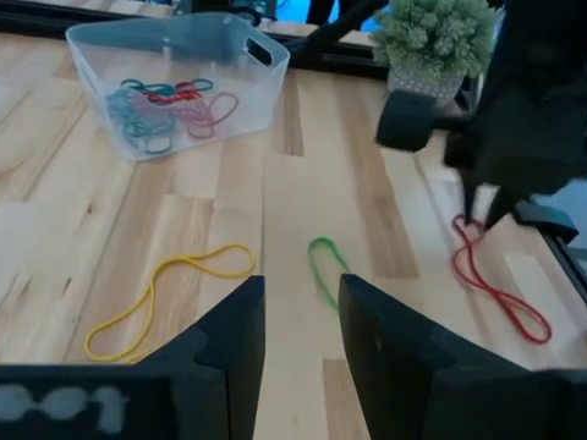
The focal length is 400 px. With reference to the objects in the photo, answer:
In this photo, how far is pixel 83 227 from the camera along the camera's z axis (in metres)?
0.31

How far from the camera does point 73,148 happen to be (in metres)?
0.37

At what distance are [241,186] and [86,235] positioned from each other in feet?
0.47

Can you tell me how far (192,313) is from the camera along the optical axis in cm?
27.3

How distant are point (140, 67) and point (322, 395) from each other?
0.46 metres

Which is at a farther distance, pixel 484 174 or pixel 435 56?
pixel 435 56

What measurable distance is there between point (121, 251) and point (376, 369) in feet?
0.87

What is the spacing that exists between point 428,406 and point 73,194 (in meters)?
0.35

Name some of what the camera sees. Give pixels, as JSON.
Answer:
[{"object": "green band", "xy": [328, 268]}, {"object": "clear bin", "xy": [245, 103]}]

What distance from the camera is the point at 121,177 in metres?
0.36

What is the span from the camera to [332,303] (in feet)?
0.98

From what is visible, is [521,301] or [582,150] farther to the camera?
[521,301]

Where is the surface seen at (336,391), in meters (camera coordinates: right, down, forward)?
(0.027, 0.110, 0.253)

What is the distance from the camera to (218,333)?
0.230 feet

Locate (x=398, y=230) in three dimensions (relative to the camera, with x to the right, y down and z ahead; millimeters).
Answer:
(95, 10, 369)

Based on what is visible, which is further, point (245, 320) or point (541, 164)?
point (541, 164)

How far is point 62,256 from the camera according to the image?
0.29 metres

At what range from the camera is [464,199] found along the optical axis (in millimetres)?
339
